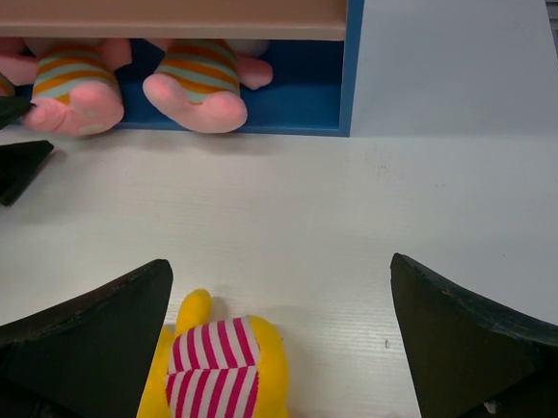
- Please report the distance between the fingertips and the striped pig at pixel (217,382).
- 14.3 cm
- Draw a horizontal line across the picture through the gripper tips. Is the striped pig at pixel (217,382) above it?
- no
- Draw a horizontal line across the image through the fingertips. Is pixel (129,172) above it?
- yes
